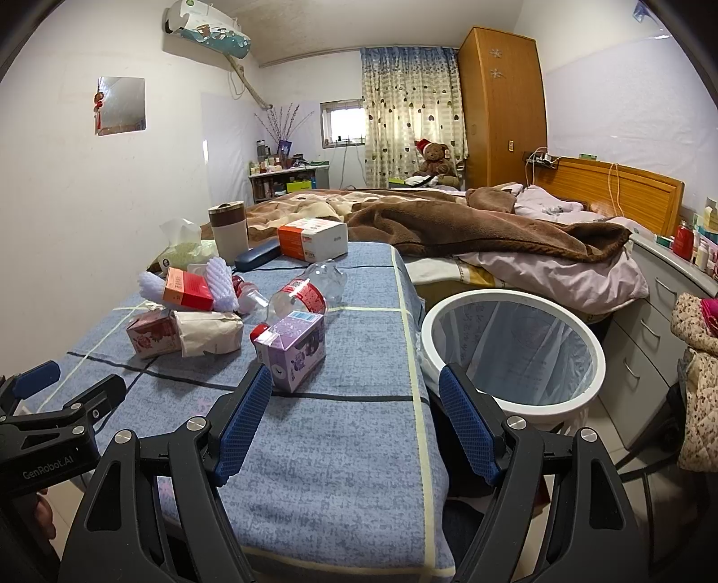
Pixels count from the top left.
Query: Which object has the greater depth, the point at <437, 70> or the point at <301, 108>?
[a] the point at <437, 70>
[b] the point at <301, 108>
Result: b
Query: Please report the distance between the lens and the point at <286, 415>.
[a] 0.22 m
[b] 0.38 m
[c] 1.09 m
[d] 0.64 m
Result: a
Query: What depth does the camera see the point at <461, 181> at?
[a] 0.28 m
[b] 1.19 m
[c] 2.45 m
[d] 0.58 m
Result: c
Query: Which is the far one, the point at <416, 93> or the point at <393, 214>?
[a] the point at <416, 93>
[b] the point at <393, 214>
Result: a
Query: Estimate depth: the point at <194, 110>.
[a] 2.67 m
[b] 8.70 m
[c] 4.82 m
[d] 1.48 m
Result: d
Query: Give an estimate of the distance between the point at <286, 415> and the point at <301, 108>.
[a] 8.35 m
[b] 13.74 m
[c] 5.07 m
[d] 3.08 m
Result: d
